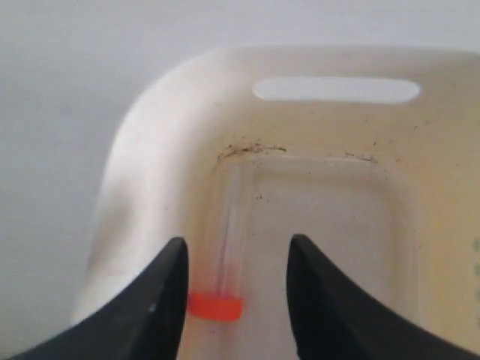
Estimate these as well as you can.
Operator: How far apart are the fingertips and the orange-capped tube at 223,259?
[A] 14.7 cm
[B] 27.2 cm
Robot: [A]
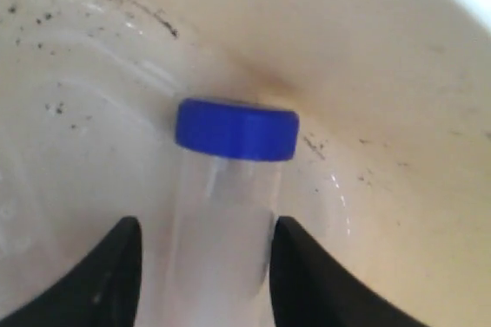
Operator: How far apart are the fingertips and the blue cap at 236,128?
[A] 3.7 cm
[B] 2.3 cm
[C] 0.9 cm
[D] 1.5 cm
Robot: [A]
